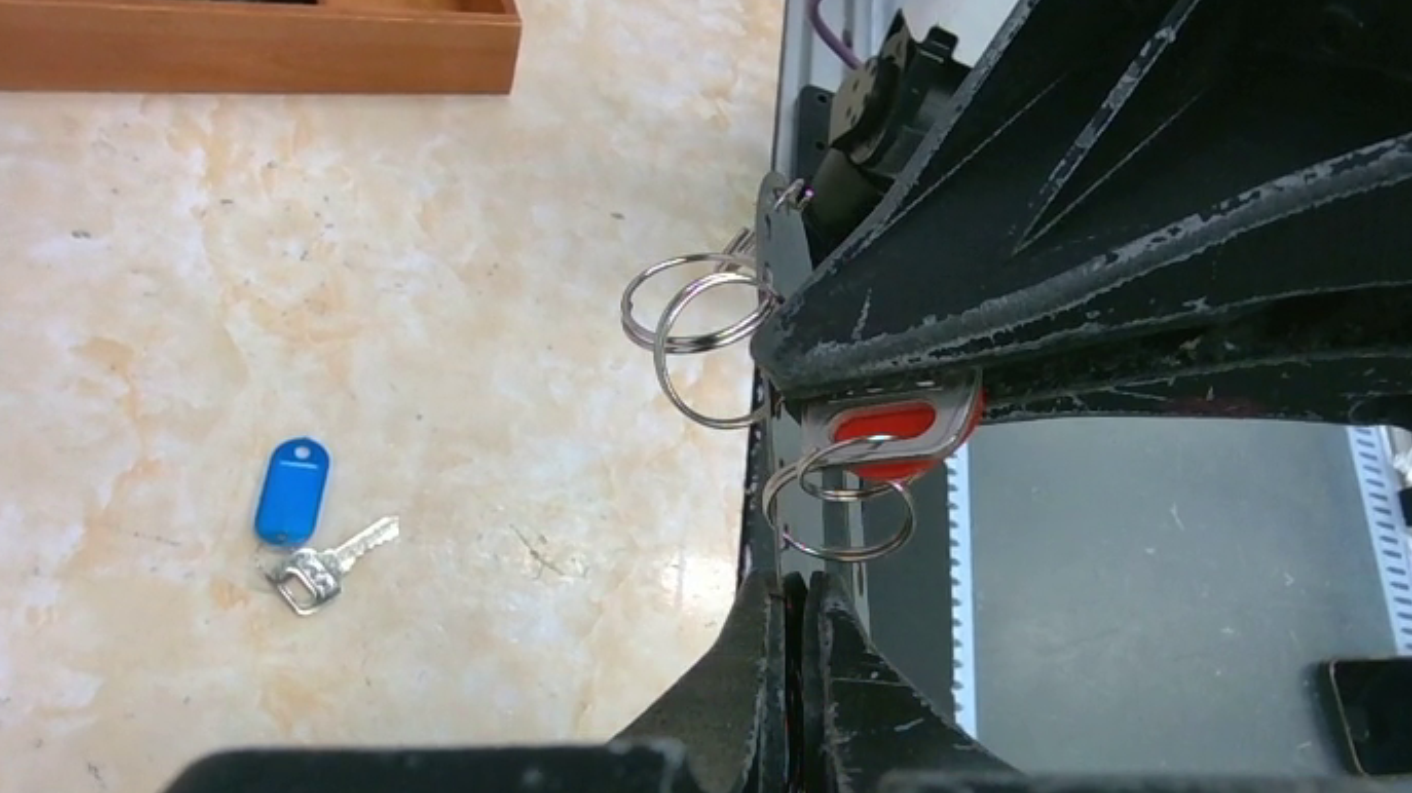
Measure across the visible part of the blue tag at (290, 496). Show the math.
Physical span: about 4.6 cm
Edge pixels: (279, 545), (305, 440)
Span in the image = sqrt((305 - 279)^2 + (545 - 440)^2) = 108 px
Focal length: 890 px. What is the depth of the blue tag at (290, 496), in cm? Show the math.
Depth = focal length * physical span / span in the image = 890 * 4.6 / 108 = 37.9 cm
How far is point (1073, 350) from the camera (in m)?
0.11
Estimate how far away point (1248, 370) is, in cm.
10.4
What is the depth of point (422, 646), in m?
0.36
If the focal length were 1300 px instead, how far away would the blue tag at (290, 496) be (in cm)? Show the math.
Depth = focal length * physical span / span in the image = 1300 * 4.6 / 108 = 55.4 cm
